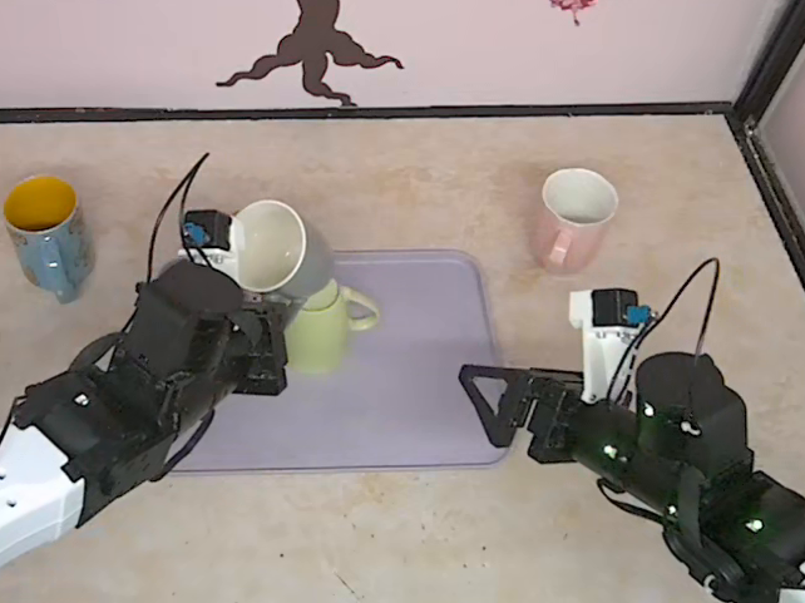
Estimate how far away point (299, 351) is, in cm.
96.2
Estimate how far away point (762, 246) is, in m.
1.10
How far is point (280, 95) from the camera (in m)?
1.26
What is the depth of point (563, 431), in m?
0.72
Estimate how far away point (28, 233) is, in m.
0.98
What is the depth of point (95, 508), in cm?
56.9
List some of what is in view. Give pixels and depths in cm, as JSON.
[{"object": "blue butterfly mug", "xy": [50, 240], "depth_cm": 98.4}, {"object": "pink patterned mug", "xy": [568, 228], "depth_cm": 98.7}]
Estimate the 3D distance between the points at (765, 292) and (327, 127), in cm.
57.3
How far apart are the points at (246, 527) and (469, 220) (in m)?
0.46
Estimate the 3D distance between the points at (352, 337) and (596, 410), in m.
0.33
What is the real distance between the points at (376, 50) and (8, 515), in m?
0.85
